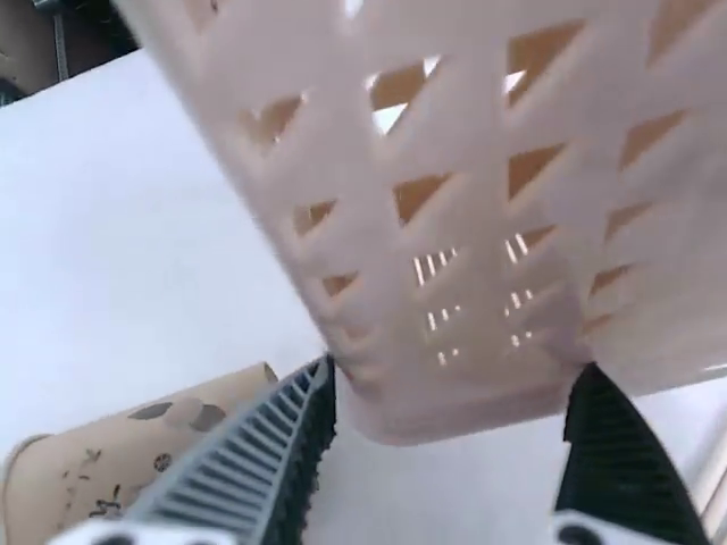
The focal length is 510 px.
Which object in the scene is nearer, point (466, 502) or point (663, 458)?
point (663, 458)

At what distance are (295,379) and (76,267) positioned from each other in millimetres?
221

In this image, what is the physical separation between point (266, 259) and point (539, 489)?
0.16m

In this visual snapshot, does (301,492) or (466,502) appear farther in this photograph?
(466,502)

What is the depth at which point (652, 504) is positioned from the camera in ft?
0.26

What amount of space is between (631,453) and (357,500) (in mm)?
139

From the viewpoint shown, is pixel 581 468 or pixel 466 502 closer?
pixel 581 468

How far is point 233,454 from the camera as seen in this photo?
0.09m

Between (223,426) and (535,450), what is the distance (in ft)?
0.47

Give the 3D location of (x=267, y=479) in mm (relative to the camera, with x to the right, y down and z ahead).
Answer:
(-17, 36, 90)

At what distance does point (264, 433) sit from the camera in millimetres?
100

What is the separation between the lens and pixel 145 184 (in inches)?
11.63

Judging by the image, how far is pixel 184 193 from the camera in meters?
0.29

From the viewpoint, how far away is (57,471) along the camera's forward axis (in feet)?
0.55

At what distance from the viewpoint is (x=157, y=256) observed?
0.27 m

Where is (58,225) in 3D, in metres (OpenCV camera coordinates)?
(-0.178, -0.028, 0.299)

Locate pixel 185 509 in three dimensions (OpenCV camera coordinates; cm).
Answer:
(-2.8, 3.7, 8.1)

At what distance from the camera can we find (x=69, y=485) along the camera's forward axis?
165 millimetres

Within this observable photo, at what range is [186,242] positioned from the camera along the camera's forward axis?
0.27 metres

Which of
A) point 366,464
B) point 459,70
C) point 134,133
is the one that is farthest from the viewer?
point 134,133

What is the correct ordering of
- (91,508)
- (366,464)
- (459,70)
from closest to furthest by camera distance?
(459,70) → (91,508) → (366,464)

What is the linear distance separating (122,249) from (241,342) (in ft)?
0.31

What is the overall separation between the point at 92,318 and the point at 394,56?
25.5 cm
